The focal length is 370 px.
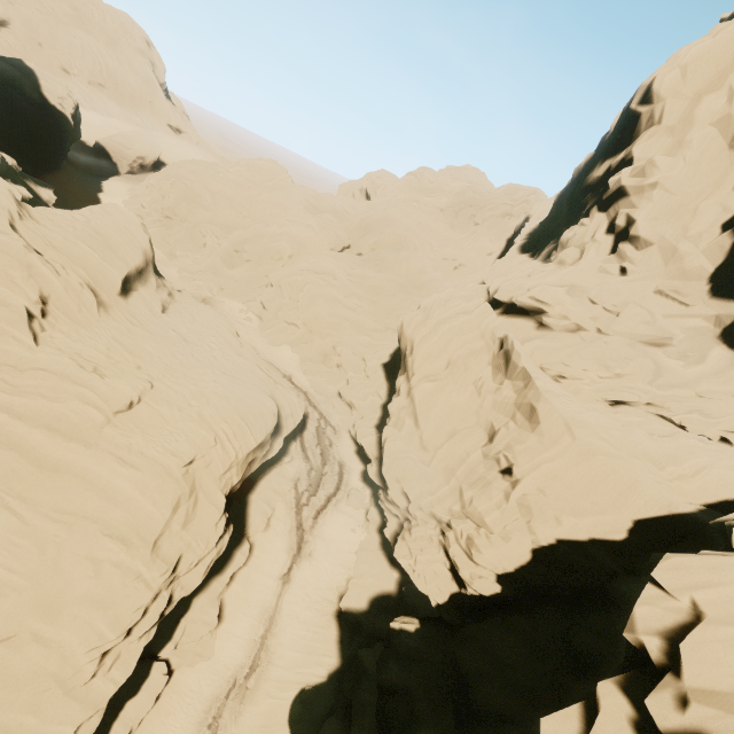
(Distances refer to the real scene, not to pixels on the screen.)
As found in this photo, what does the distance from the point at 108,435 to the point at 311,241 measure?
35.3 m

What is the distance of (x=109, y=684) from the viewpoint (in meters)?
14.7

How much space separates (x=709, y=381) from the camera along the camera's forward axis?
68.9 ft

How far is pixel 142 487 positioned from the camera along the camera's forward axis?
1572 cm

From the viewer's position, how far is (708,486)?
14953mm

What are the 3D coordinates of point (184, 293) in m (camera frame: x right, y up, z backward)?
(-16.40, 6.63, -32.91)

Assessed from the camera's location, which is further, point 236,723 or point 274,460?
point 274,460

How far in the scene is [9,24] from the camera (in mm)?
70375

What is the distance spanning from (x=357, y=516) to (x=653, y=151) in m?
28.7

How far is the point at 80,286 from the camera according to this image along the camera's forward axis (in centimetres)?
2023

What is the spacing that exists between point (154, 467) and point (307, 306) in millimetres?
26761

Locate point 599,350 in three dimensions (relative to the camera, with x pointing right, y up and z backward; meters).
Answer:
(12.79, 0.92, -20.22)

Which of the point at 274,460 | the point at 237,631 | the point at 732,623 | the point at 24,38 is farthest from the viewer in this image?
the point at 24,38

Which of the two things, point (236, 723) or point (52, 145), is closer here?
point (236, 723)

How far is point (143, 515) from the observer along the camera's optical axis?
15438mm

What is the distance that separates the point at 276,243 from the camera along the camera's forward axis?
45.2 metres

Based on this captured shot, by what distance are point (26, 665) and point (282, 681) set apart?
13.0 metres

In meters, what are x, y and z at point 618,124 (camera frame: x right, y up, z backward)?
(13.33, 12.85, -19.44)

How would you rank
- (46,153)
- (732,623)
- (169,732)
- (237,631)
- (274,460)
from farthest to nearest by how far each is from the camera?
(46,153)
(274,460)
(237,631)
(169,732)
(732,623)

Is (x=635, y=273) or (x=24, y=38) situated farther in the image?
(x=24, y=38)

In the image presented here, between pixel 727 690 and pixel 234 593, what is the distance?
2323 cm

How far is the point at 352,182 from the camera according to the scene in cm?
6831

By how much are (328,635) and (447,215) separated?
2032 inches
